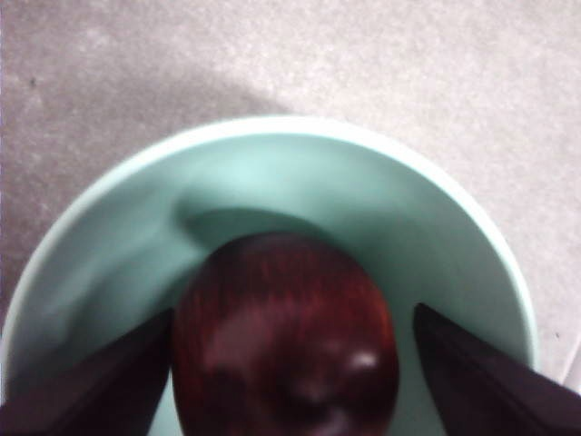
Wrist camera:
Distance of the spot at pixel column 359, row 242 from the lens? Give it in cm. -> about 14.1 centimeters
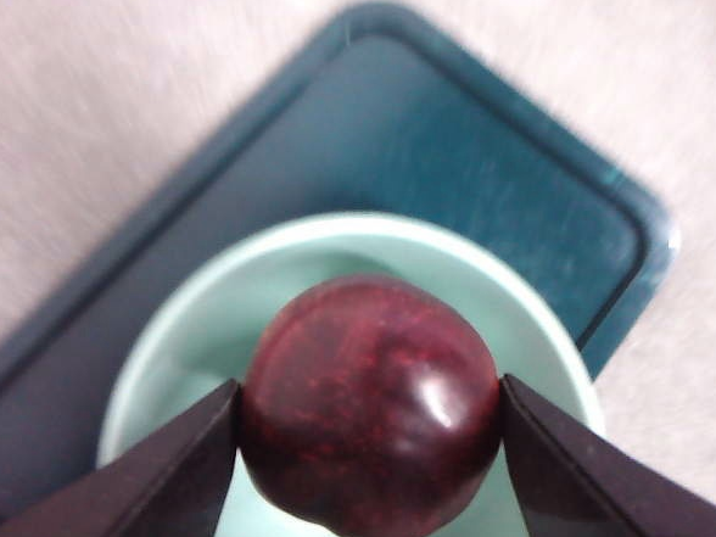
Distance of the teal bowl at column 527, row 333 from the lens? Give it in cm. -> about 15.3 centimeters
